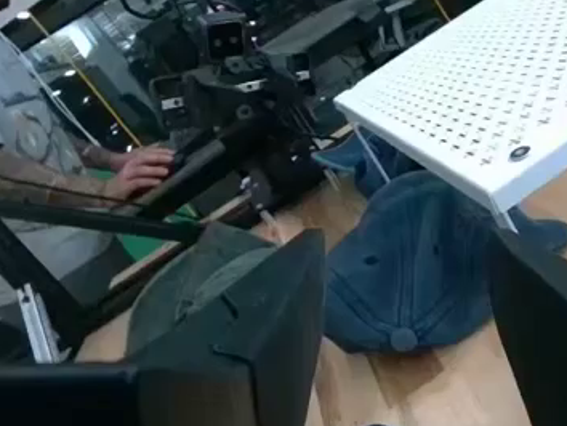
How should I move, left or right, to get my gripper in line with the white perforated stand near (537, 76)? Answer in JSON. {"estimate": "right"}
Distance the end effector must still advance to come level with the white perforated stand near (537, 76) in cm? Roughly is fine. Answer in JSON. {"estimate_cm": 18}
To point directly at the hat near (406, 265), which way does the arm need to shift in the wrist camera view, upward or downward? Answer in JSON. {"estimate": "down"}
